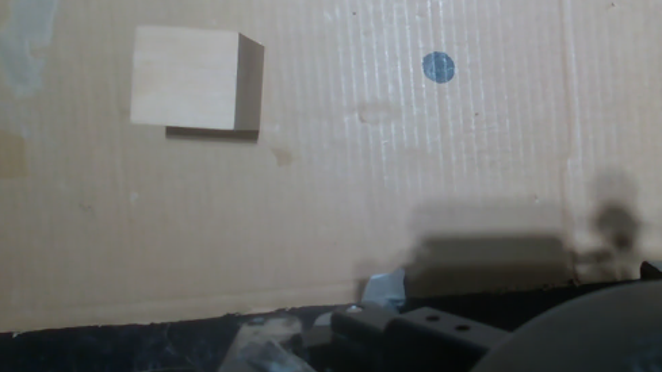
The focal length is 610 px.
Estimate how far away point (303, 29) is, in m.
0.416
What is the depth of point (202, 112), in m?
0.356
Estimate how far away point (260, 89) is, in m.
0.413
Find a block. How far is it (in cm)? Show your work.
Position in the image: (198, 65)
Endpoints: (133, 74), (261, 83)
Span in the image = sqrt((261 - 133)^2 + (83 - 74)^2) = 128 px
True span: about 7.8 cm
Depth = focal length * true span / span in the image = 610 * 7.8 / 128 = 37.2 cm
